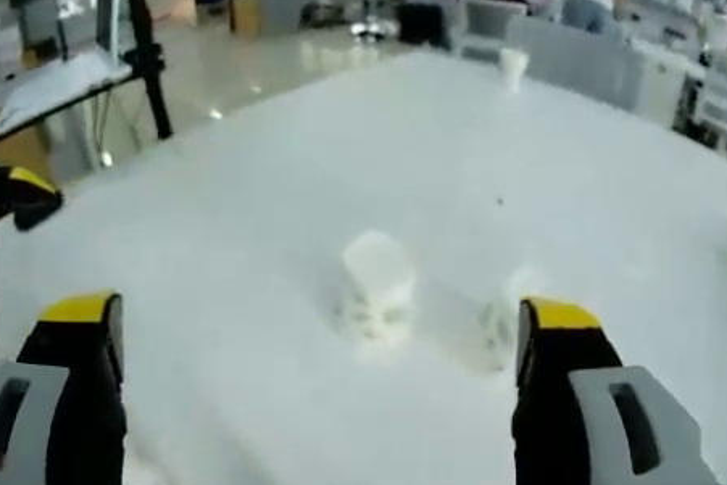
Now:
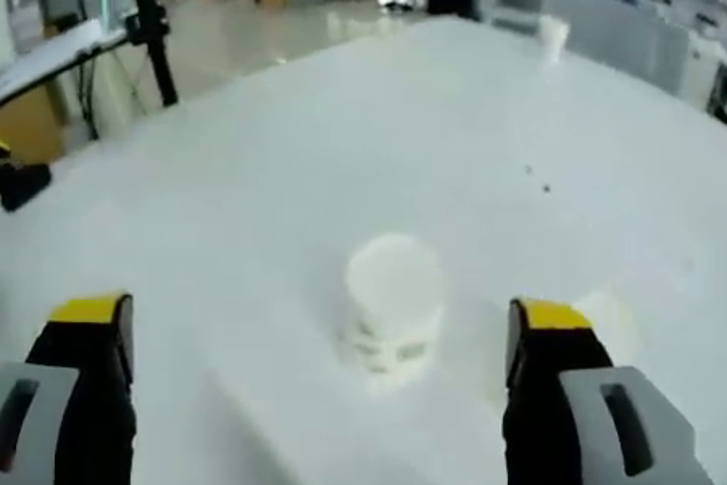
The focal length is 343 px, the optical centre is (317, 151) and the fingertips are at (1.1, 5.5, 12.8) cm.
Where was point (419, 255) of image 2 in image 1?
[395, 252]
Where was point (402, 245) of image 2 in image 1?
[382, 242]
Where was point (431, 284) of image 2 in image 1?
[407, 279]
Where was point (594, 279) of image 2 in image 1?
[556, 272]
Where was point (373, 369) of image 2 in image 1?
[359, 354]
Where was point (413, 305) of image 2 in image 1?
[393, 297]
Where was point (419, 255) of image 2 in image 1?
[395, 251]
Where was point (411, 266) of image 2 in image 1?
[391, 261]
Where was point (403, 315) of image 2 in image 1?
[385, 304]
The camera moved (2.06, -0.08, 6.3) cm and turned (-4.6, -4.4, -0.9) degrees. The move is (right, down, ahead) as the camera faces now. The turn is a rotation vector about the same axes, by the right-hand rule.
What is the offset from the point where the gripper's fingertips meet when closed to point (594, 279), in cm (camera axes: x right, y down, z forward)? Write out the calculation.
In image 1: (556, 272)
Lens distortion: too large to triangulate
Depth: about 19.8 cm
Right of the camera: about 22.6 cm
Down from the camera: about 10.6 cm
From the fingertips = (right, down, depth) - fingertips = (22.6, 10.6, 19.8) - (1.1, 5.5, 12.8) = (21.5, 5.1, 7.0) cm
Between the fingers? no
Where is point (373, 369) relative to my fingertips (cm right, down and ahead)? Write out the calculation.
In image 1: (359, 354)
Lens distortion: too large to triangulate
Depth: about 16.8 cm
Right of the camera: about 3.2 cm
Down from the camera: about 12.7 cm
From the fingertips = (right, down, depth) - fingertips = (3.2, 12.7, 16.8) - (1.1, 5.5, 12.8) = (2.1, 7.2, 4.0) cm
Between the fingers? no
